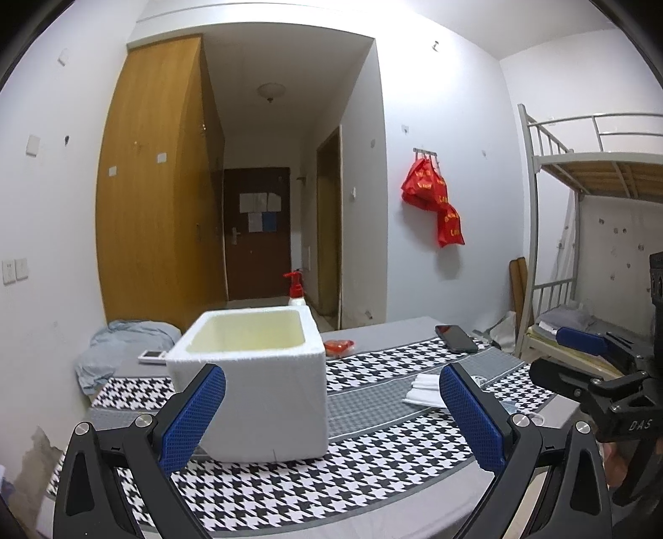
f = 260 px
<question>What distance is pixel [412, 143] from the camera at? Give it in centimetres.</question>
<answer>I'd say 154.6 centimetres.</answer>
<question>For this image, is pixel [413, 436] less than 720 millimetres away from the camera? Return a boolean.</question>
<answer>True</answer>
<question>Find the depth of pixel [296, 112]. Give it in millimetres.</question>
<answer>About 2865 millimetres.</answer>
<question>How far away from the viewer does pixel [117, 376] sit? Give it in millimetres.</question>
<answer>About 407 millimetres.</answer>
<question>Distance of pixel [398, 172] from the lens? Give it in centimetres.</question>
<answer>Roughly 154.3 centimetres from the viewpoint.</answer>
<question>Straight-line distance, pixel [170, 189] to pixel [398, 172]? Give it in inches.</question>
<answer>Just about 55.0 inches.</answer>
